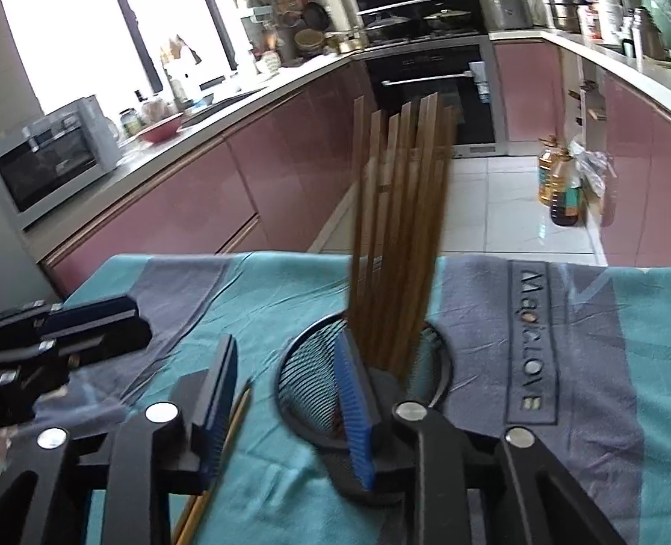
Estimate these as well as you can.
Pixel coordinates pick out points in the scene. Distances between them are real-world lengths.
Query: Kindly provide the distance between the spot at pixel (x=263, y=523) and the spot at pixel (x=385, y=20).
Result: Approximately 261.8 centimeters.
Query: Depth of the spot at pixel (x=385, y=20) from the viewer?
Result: Close to 203.2 centimeters.
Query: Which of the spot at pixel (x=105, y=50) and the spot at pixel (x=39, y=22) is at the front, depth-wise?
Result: It looks like the spot at pixel (x=39, y=22) is nearer.
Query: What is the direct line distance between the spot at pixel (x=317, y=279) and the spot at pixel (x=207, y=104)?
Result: My estimate is 157.7 centimeters.
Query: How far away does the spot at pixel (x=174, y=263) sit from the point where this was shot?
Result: The depth is 48.5 centimeters.
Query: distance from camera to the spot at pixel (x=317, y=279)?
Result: It's roughly 38.7 centimeters from the lens.
